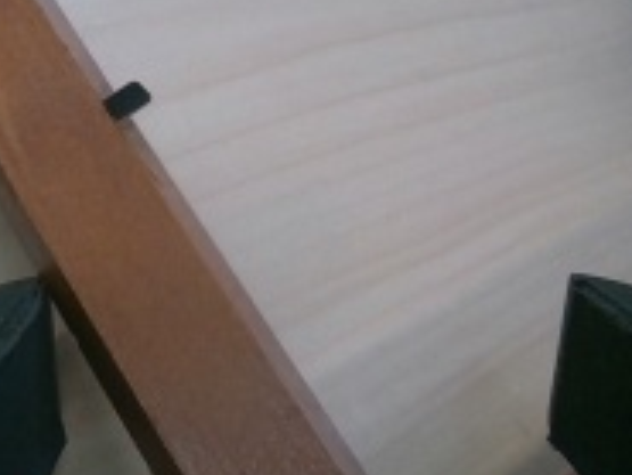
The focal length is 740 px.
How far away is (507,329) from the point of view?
6.75 inches

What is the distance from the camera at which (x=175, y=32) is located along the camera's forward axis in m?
0.155

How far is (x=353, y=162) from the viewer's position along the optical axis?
167 mm

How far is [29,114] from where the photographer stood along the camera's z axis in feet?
0.273

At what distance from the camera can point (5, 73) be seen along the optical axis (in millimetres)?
85

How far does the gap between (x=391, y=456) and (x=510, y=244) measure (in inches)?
2.59

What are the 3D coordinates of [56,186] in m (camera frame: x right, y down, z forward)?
(-0.029, -0.006, 0.081)

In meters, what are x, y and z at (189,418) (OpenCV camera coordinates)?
(-0.013, 0.019, 0.075)

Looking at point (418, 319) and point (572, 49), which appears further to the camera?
point (572, 49)

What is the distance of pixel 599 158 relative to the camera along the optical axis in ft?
0.711

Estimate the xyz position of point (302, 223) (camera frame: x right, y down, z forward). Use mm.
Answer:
(-3, -3, 153)

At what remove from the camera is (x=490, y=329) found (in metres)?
0.169

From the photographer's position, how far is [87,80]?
8.8 cm

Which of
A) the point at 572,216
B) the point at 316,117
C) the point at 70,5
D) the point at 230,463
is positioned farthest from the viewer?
the point at 572,216

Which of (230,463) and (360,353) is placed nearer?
(230,463)

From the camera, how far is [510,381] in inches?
6.52

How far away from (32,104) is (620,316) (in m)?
0.072

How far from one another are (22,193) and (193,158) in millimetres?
67

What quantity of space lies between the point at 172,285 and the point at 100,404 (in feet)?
0.107

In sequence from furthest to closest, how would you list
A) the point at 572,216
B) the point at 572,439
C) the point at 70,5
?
the point at 572,216
the point at 70,5
the point at 572,439

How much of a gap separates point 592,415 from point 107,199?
0.063m

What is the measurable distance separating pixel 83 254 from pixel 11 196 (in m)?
0.011
